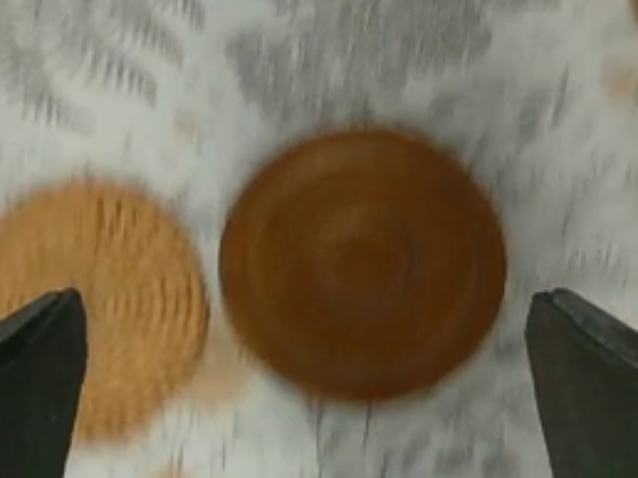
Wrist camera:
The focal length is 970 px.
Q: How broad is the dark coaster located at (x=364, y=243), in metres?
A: Around 0.108 metres
